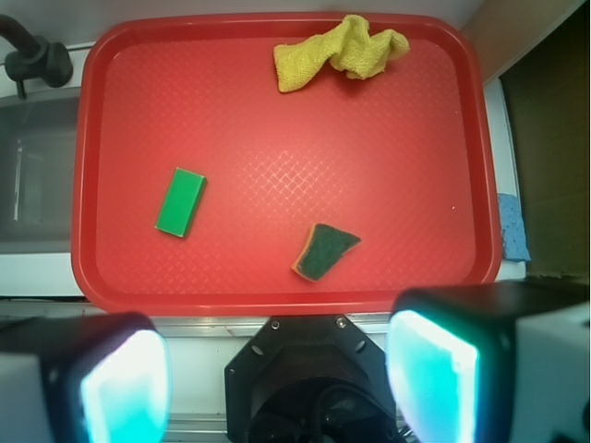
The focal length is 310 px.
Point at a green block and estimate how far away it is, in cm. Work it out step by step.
Position in the image: (180, 201)
Endpoints: (170, 233), (192, 173)
Size in the image = √((192 − 170)² + (233 − 173)²) = 64 px
True size ≈ 6.1 cm
Distance = focal length × true size / size in the image = 310 × 6.1 / 64 = 29.5 cm
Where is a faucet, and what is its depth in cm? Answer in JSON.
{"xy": [35, 63], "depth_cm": 28.1}
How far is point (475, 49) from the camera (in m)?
0.314
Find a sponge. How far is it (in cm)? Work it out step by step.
Position in the image: (324, 251)
Endpoints: (296, 273), (341, 230)
Size in the image = √((341 − 296)² + (273 − 230)²) = 62 px
True size ≈ 5.6 cm
Distance = focal length × true size / size in the image = 310 × 5.6 / 62 = 28.0 cm
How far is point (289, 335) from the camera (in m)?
0.273
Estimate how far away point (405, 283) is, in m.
0.295
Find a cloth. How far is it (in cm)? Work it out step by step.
Position in the image: (340, 52)
Endpoints: (273, 61), (406, 38)
Size in the image = √((406 − 273)² + (61 − 38)²) = 135 px
True size ≈ 13.0 cm
Distance = focal length × true size / size in the image = 310 × 13.0 / 135 = 29.9 cm
